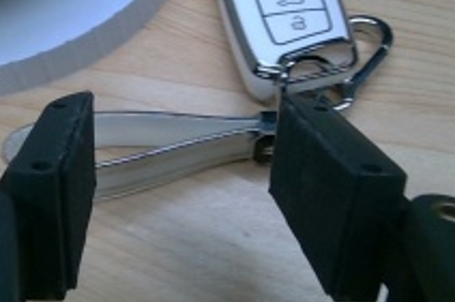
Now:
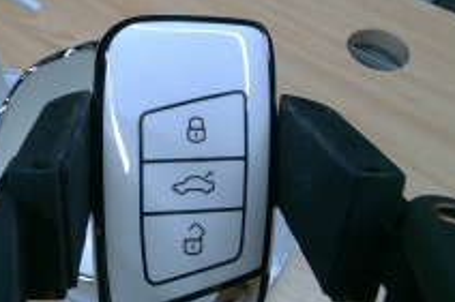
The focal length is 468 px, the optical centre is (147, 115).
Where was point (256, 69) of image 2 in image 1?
moved
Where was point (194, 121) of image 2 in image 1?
moved
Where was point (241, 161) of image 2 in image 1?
moved
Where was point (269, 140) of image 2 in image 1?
moved
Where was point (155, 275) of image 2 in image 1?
moved
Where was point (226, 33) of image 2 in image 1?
moved
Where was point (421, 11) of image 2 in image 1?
out of view
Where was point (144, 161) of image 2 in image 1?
moved
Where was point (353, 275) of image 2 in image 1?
on the gripper
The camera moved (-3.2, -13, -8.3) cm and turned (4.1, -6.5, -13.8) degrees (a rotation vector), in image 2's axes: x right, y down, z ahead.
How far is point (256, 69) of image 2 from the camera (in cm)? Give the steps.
In image 1: it moved, so can't triangulate
Estimated depth ≈ 10.0 cm
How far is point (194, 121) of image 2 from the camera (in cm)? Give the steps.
In image 1: it moved, so can't triangulate
Estimated depth ≈ 9.8 cm
